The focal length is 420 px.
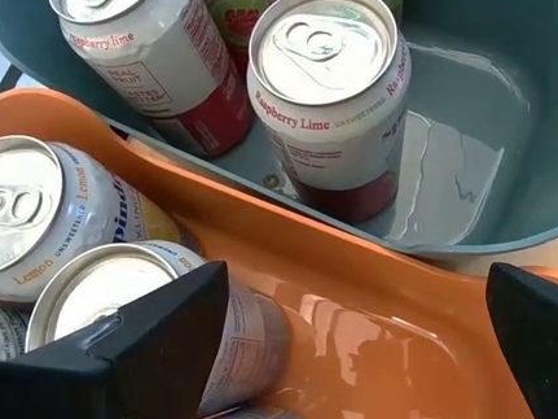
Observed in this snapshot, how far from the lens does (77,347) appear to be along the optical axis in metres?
0.065

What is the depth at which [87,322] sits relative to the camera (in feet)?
0.439

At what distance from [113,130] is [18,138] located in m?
0.045

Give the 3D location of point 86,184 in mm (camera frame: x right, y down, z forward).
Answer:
(-72, -9, 161)

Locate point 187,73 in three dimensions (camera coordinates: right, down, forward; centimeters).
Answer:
(-4.5, -6.7, 21.1)

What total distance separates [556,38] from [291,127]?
16.9 centimetres

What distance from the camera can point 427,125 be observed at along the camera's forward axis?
26.0cm

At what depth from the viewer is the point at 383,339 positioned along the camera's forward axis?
226 millimetres

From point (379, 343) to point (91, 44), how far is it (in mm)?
204

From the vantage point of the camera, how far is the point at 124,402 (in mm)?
63

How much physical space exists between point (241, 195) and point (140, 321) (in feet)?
0.377

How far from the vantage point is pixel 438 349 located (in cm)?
21.9

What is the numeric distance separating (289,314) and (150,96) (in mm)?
140

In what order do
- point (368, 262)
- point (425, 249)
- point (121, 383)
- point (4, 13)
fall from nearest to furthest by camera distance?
point (121, 383), point (425, 249), point (368, 262), point (4, 13)

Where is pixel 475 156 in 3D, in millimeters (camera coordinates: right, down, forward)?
(120, -32, 247)

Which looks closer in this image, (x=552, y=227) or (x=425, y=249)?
(x=552, y=227)

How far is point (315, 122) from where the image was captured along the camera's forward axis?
0.494 feet

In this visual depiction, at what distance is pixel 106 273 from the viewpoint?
141mm

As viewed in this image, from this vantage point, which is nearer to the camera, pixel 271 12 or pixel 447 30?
pixel 271 12

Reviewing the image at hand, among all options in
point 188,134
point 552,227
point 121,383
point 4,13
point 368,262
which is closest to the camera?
point 121,383

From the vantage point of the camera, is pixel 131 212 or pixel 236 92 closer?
pixel 131 212

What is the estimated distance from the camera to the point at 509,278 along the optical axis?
3.60 inches

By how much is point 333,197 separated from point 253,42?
84 mm
